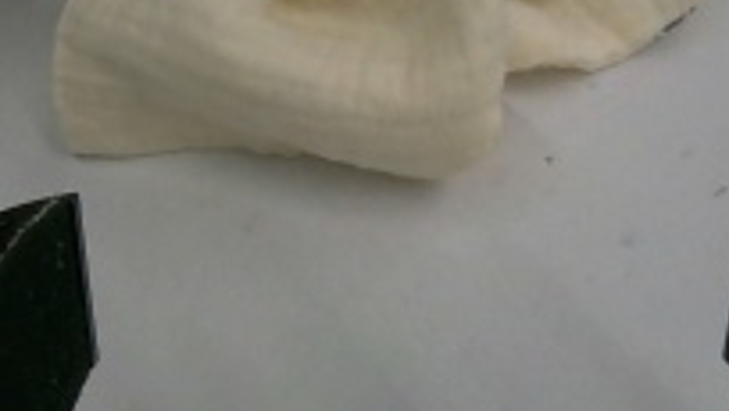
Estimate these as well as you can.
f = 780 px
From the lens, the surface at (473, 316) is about 17.9cm away.
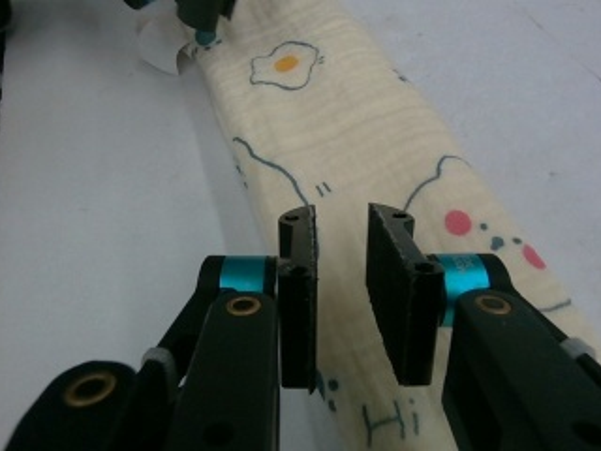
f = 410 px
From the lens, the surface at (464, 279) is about 7.3cm away.
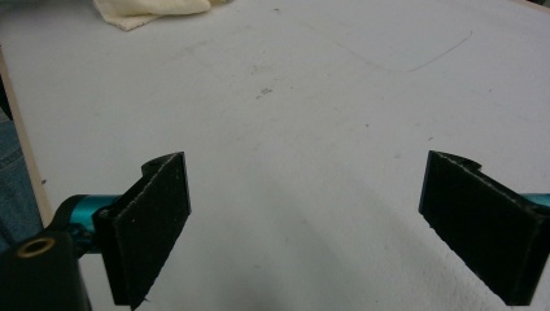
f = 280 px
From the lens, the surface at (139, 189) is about 7.1cm away.
